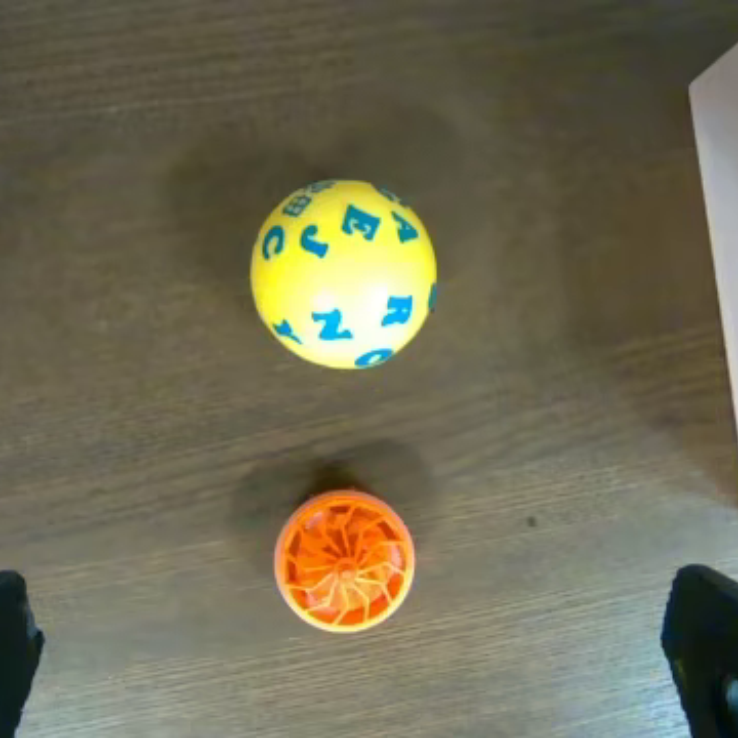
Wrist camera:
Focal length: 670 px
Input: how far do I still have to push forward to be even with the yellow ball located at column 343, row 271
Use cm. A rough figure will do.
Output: Around 13 centimeters to go.
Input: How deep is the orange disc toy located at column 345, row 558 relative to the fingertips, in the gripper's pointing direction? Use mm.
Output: Approx. 116 millimeters.
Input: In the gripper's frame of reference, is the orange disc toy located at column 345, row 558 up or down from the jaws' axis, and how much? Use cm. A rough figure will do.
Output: It's 9 centimeters down in the gripper's frame.
